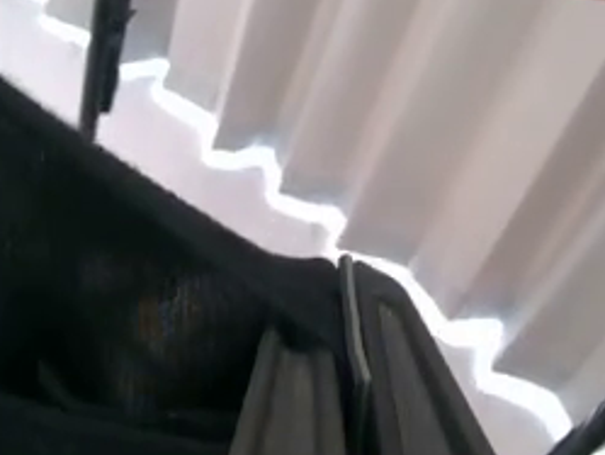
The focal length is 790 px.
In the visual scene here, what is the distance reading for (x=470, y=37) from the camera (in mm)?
1251

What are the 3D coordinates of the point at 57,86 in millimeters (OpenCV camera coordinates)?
(-536, -305, 1721)

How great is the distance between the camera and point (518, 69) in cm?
122.5

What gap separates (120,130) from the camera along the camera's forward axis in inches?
66.23

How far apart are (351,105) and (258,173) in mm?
319

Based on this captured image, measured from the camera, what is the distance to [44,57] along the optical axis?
5.810 feet

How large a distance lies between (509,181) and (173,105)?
778mm

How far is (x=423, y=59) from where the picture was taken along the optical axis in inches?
51.69

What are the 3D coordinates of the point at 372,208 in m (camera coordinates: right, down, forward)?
(0.130, -0.035, 1.488)

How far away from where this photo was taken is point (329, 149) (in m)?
1.52

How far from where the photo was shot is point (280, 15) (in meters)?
1.47

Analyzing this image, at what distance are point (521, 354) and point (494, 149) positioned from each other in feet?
1.21

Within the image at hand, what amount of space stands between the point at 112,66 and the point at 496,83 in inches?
23.96

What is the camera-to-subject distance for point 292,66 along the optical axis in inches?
61.36

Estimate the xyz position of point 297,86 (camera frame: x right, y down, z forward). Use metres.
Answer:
(-0.011, -0.266, 1.528)

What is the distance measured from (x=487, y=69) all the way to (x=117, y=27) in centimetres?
59.5

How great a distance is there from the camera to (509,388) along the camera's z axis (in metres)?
1.44
